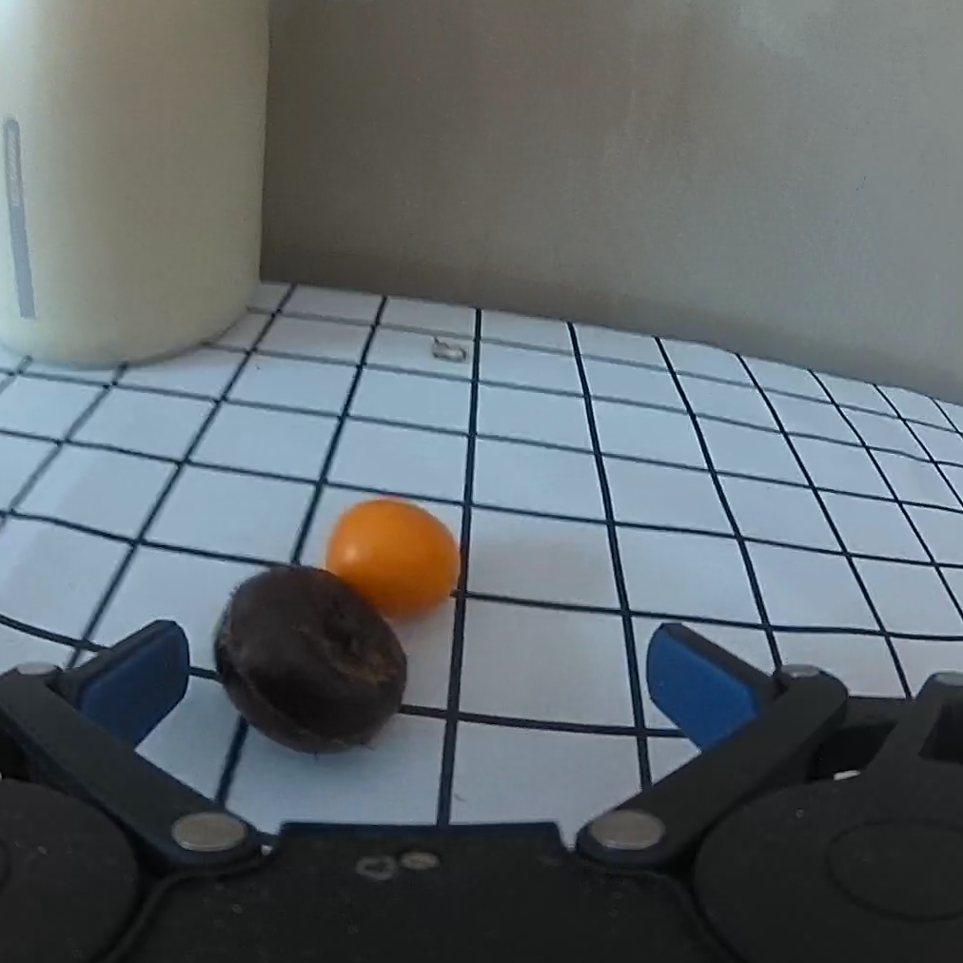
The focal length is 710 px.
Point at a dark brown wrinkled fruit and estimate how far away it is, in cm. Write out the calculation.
Position in the image: (307, 662)
Endpoints: (236, 590), (377, 732)
Apparent size = sqrt((377 - 236)^2 + (732 - 590)^2) = 200 px
True size: about 4.1 cm
Depth = focal length * true size / apparent size = 710 * 4.1 / 200 = 14.6 cm
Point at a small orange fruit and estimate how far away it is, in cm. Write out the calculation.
Position in the image: (387, 546)
Endpoints: (344, 513), (446, 597)
Apparent size = sqrt((446 - 344)^2 + (597 - 513)^2) = 132 px
True size: about 3.3 cm
Depth = focal length * true size / apparent size = 710 * 3.3 / 132 = 17.8 cm
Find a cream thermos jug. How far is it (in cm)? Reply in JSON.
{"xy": [117, 9], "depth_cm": 19.2}
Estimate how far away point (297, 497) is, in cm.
22.1
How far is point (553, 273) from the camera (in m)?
0.364
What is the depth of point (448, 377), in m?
0.294
